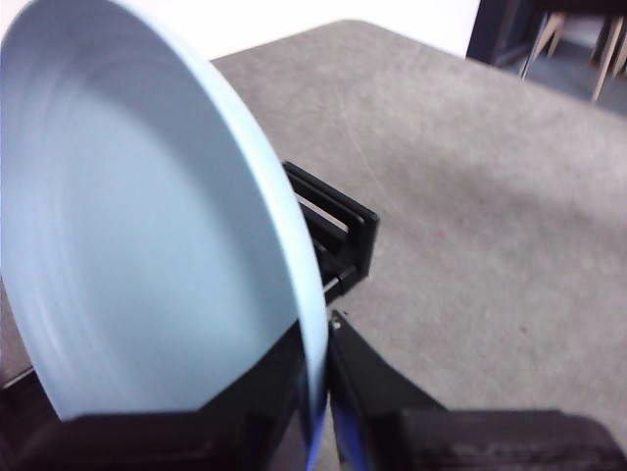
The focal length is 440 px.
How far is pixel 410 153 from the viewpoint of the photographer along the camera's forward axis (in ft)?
2.035

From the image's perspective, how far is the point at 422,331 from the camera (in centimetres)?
40.4

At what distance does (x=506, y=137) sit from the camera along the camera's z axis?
665mm

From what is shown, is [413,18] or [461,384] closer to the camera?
[461,384]

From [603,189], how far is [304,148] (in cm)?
39.9

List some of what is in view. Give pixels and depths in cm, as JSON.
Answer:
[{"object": "rack", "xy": [339, 236], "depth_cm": 41.1}, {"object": "plate", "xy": [147, 226], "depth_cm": 17.1}]

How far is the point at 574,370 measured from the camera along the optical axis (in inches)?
15.21

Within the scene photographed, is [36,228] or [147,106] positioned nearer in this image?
[147,106]

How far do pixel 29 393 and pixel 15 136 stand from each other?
23.2 cm

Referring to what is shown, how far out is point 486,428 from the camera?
2.15 inches

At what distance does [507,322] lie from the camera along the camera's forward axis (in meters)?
0.418

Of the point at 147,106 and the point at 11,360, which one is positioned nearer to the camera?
the point at 147,106

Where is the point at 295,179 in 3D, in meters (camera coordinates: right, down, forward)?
(-0.025, -0.056, 0.435)

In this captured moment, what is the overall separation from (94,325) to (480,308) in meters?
0.341

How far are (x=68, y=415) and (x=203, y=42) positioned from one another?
2.305 ft

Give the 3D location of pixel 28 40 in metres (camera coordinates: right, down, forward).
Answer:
(-0.109, -0.073, 0.166)

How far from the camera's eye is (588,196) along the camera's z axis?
1.875 ft

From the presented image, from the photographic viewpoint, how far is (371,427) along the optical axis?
0.232ft
